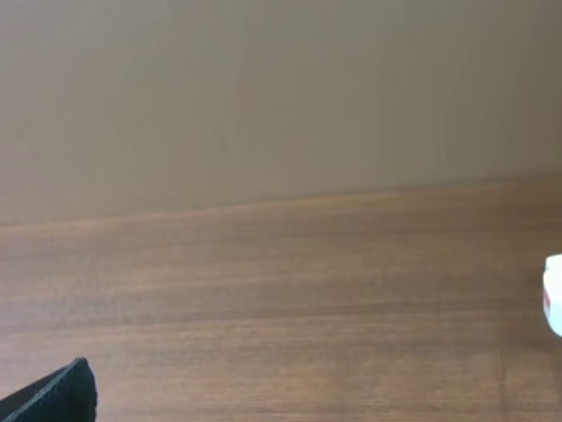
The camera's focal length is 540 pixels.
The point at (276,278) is 0.0 cm above the tabletop.
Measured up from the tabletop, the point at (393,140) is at 5.9 cm.
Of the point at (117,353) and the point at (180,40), the point at (180,40) is higher.
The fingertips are 19.1 cm off the tabletop.
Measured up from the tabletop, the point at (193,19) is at 21.9 cm.
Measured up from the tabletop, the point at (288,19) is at 20.5 cm.
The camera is 26.1 cm above the tabletop.
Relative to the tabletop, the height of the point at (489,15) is 18.4 cm.
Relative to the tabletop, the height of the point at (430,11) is 19.5 cm.
